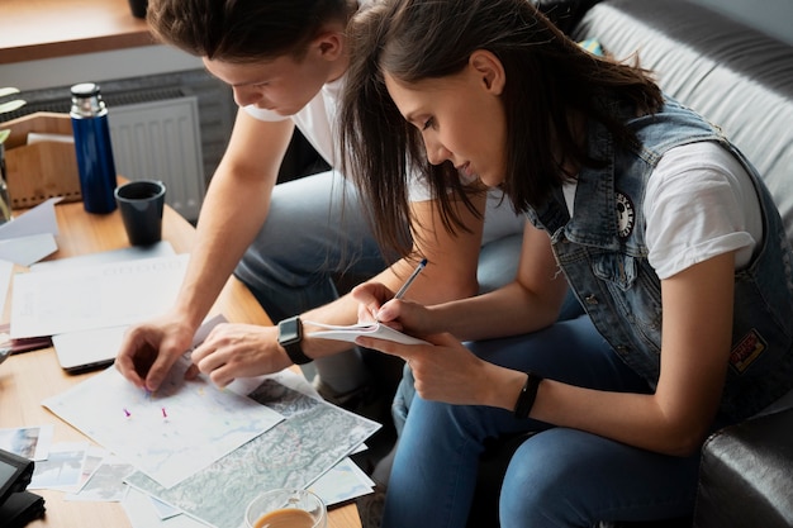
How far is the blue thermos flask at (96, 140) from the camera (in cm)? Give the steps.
Endpoints: (84, 82), (102, 214)
Actual size ≈ 23.8 cm
Size in the image = √((102 - 84)² + (214 - 82)²) = 133 px
Focal length ≈ 1010 px
Distance = focal length · actual size / size in the image = 1010 · 23.8 / 133 = 180.7 cm
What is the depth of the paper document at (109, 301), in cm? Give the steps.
Endpoints: (11, 306), (179, 287)
Actual size ≈ 26.9 cm
Size in the image = √((179 - 11)² + (306 - 287)²) = 169 px
Distance = focal length · actual size / size in the image = 1010 · 26.9 / 169 = 160.8 cm
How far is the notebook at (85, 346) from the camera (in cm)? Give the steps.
Endpoints: (52, 343), (128, 329)
Actual size ≈ 11.2 cm
Size in the image = √((128 - 52)² + (343 - 329)²) = 77 px
Distance = focal length · actual size / size in the image = 1010 · 11.2 / 77 = 146.9 cm
